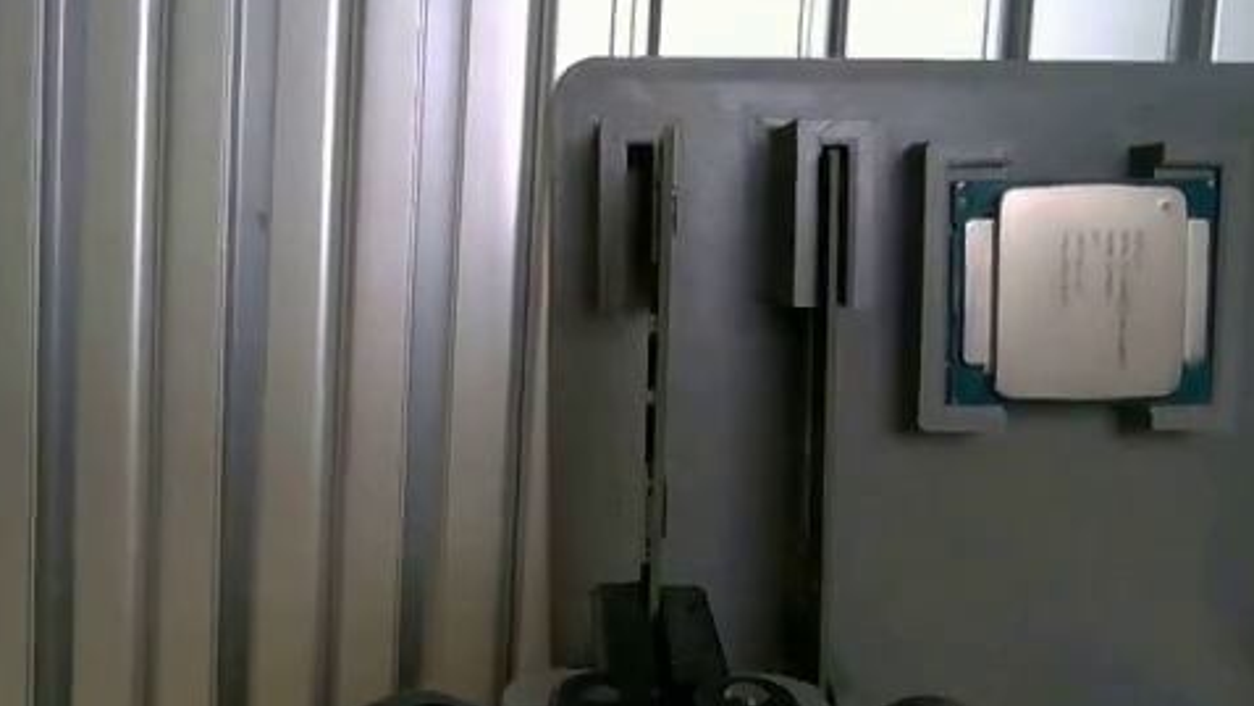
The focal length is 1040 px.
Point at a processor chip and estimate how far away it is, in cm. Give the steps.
Position in the image: (1095, 255)
Edge pixels: (1090, 185), (1090, 400)
Apparent span = 400 − 185 = 215 px
True span ≈ 4.2 cm
Depth = focal length × true span ÷ apparent span = 1040 × 4.2 ÷ 215 = 20.3 cm
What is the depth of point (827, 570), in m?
0.21
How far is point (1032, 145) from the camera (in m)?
0.21
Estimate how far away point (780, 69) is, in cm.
21.2
